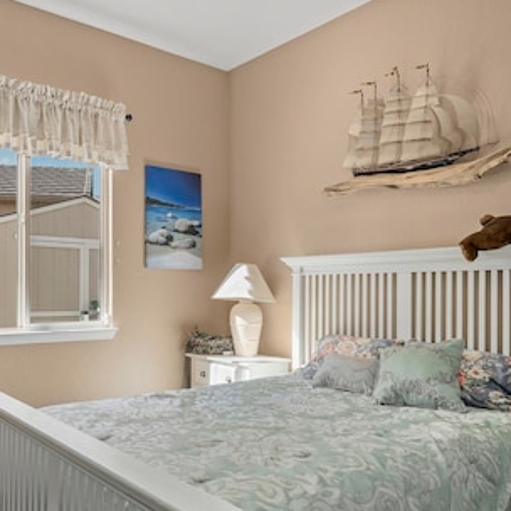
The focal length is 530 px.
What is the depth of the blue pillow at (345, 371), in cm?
278.5
